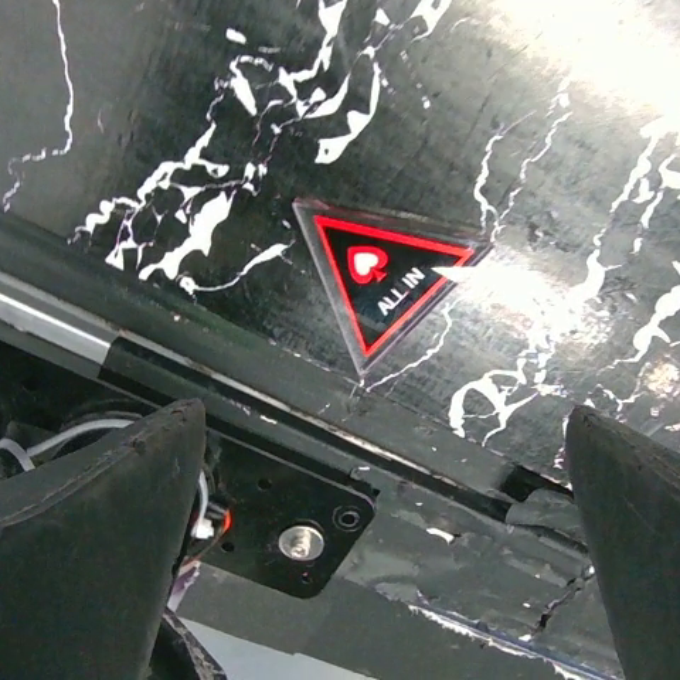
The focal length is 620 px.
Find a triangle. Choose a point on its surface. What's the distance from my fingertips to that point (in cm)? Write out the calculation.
Where the fingertips would meet: at (381, 418), depth ≈ 14.9 cm
Triangle: at (387, 255), depth ≈ 21.6 cm
Ahead = object depth − fingertip depth = 21.6 − 14.9 = 6.7 cm
Right of the fingertips ≈ 0.1 cm
Down from the fingertips ≈ -4.9 cm
Total distance = √(ahead² + right² + down²) = √(6.7² + 0.1² + (-4.9)²) = 8.3 cm
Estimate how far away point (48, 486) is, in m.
0.092
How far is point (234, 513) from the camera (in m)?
0.272
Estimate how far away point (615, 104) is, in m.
0.202
